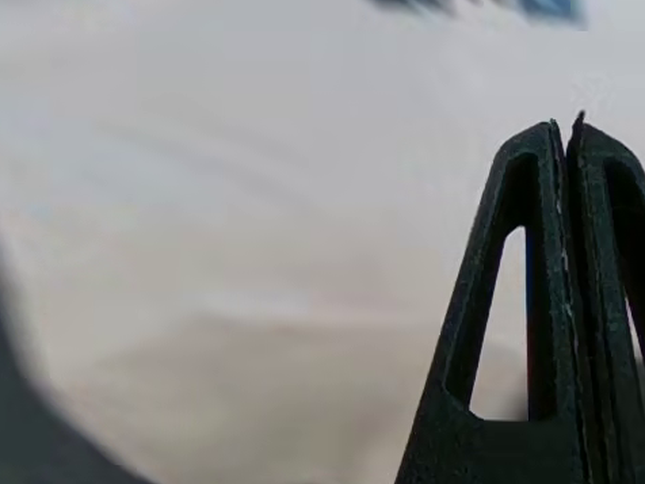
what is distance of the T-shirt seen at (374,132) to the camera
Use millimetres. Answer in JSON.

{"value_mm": 441}

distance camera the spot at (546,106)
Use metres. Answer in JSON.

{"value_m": 0.478}

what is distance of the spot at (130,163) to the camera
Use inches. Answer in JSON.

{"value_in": 15.8}

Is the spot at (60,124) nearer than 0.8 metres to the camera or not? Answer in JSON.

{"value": true}

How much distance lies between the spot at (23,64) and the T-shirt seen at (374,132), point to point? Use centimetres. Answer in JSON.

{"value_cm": 15.9}

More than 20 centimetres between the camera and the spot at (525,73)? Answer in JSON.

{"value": true}

